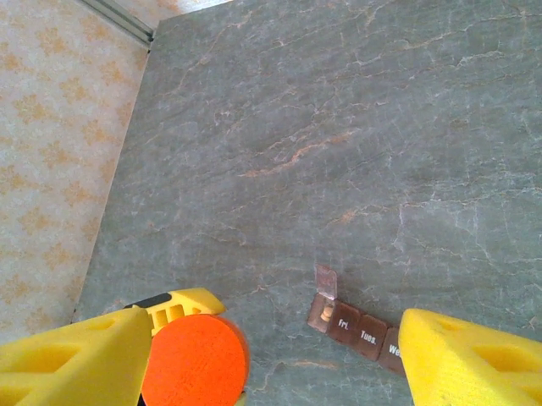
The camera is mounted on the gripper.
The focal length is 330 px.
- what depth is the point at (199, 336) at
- The depth is 16.1 centimeters.
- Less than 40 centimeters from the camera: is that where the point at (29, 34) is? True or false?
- False.
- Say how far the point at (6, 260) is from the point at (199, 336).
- Close to 69.7 centimeters.
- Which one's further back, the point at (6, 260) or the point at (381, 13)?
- the point at (6, 260)
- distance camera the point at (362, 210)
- Depth: 38.1 centimeters.
